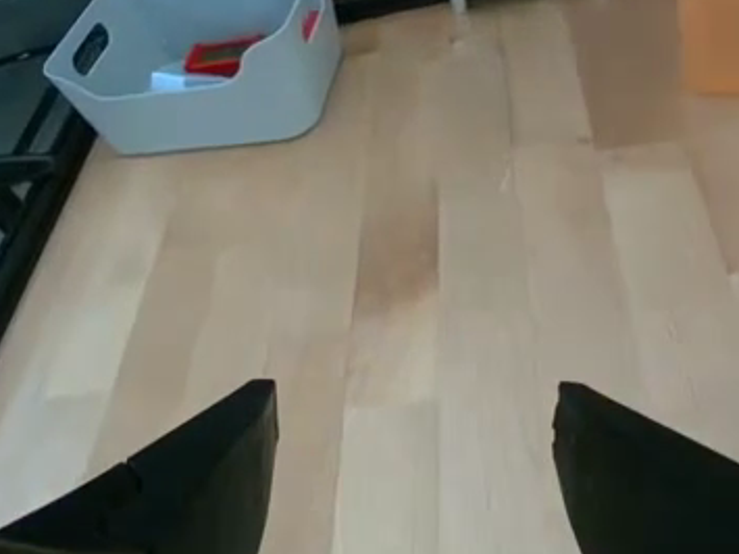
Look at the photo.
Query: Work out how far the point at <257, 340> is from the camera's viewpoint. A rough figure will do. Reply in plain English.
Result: From the lens, the point at <257, 340> is about 38 cm away.
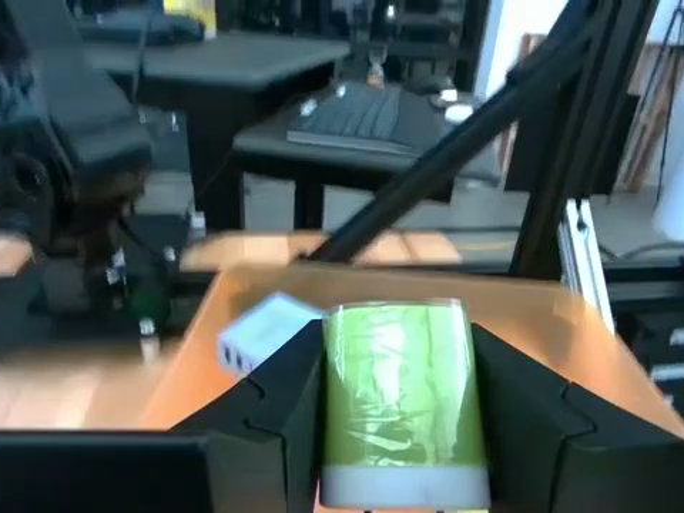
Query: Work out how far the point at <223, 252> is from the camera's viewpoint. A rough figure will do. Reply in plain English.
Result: From the lens, the point at <223, 252> is about 47 cm away.
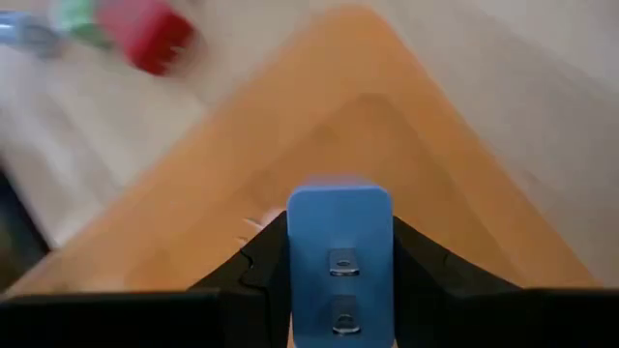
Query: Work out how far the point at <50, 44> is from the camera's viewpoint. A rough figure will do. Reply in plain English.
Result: From the lens, the point at <50, 44> is about 28 cm away.
